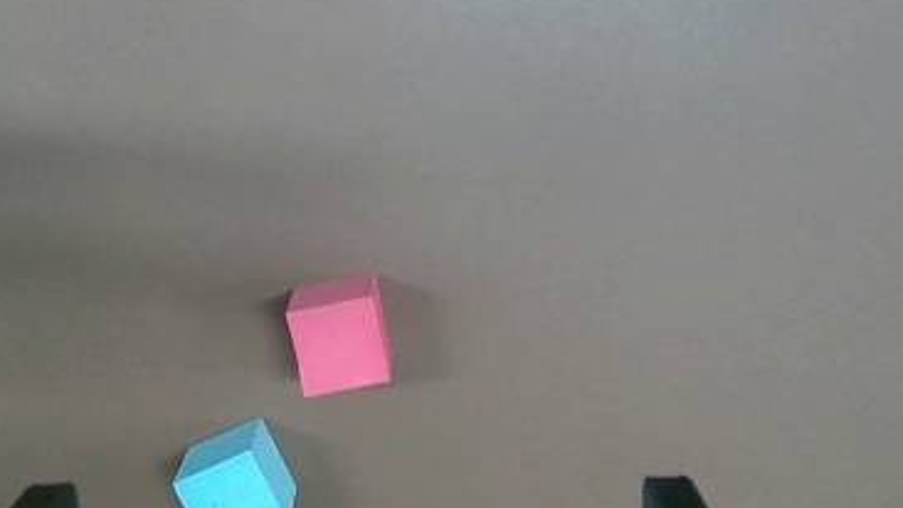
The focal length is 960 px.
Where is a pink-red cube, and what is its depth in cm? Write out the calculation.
Location: (336, 314)
Edges: (329, 281), (350, 388)
Apparent span = sqrt((350 - 329)^2 + (388 - 281)^2) = 109 px
Real span: about 7.3 cm
Depth = focal length * real span / apparent span = 960 * 7.3 / 109 = 64.3 cm
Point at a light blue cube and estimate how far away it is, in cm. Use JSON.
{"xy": [233, 484], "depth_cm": 63.7}
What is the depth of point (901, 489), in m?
0.710
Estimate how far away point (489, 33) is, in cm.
66.2
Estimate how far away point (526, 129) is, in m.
0.671
